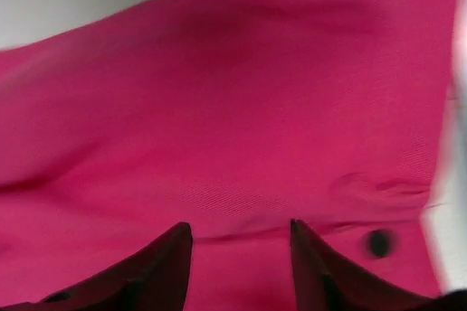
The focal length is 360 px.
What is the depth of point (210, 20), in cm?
24.7
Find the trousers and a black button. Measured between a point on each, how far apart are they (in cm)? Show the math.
Trousers: at (233, 98), depth: about 25.1 cm
Black button: at (378, 243), depth: about 24.9 cm
Offset across the image: about 14.3 cm
Depth offset = 25.1 - 24.9 = 0.2 cm
Distance = sqrt(offset across the image^2 + depth offset^2) = sqrt(14.3^2 + 0.2^2) = 14.3 cm
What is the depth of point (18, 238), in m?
0.291
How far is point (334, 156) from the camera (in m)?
0.240
